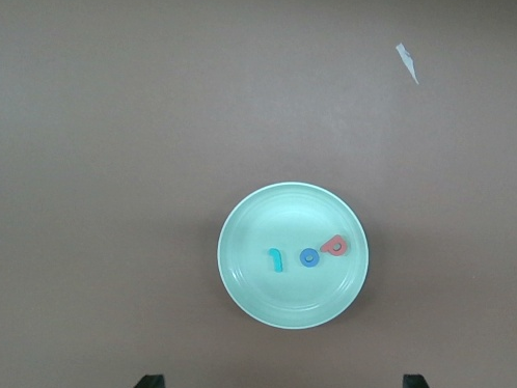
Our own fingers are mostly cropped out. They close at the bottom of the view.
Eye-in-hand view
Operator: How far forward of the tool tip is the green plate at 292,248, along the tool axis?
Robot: about 387 millimetres
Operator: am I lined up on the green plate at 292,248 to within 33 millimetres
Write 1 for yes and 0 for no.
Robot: 1
